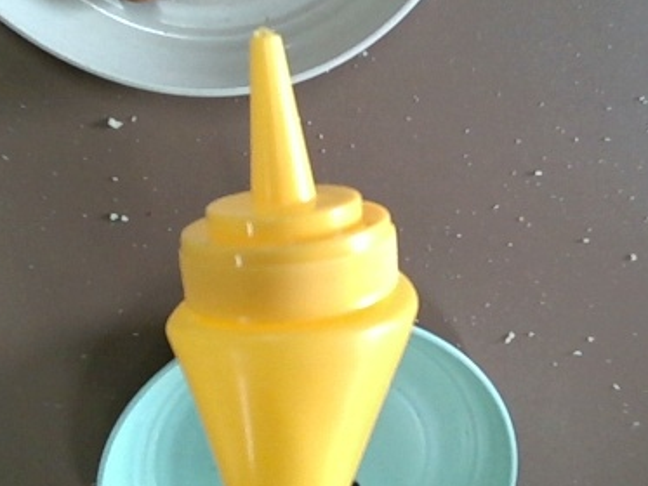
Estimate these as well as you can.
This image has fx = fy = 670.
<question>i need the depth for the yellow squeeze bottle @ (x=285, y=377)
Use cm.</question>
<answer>10.7 centimetres</answer>
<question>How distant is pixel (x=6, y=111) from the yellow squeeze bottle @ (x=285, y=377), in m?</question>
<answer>0.208 metres</answer>
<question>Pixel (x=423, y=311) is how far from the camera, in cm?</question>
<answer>31.5 centimetres</answer>
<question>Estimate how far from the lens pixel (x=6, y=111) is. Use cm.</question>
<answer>26.6 centimetres</answer>
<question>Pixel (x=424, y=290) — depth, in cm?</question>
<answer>31.1 centimetres</answer>
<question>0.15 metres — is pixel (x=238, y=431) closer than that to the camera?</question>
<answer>yes</answer>
